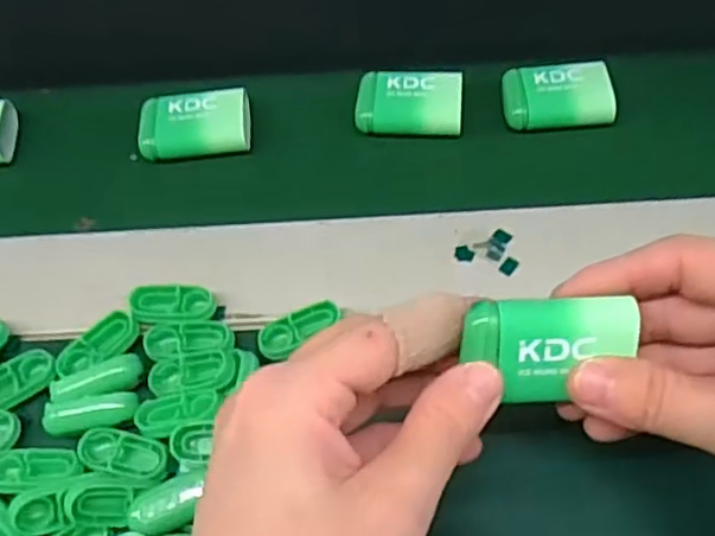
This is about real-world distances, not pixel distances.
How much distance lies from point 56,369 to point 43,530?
0.06m

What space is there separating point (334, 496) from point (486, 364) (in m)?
0.06

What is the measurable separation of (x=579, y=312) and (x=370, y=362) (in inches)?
2.48

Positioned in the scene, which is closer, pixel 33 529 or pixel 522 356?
pixel 522 356

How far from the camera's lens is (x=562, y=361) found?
21.5cm

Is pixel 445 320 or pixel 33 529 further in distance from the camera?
pixel 33 529

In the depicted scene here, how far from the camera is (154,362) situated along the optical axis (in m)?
0.29

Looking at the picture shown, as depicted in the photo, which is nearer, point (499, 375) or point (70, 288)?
point (499, 375)

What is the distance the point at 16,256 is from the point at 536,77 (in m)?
0.25

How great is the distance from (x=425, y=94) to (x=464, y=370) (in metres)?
0.18

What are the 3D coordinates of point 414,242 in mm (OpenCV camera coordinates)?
(25, -11, 320)

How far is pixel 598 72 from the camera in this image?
1.140 feet

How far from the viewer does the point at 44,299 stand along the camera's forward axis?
0.32 meters

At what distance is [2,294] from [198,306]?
0.285 feet

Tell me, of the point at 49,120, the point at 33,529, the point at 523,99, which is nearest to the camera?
the point at 33,529

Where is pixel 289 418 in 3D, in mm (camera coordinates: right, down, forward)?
(-17, 38, 188)

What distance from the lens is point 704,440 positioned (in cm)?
19.3

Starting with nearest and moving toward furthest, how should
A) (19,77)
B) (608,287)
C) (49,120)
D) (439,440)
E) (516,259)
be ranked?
(439,440) → (608,287) → (516,259) → (49,120) → (19,77)

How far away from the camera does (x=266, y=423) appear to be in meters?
0.19

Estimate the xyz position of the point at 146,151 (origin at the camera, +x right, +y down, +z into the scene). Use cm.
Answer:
(-9.8, -5.5, 35.6)

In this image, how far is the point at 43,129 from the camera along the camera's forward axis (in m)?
0.39

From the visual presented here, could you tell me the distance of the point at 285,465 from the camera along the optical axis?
181 mm

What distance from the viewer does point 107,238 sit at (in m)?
0.33
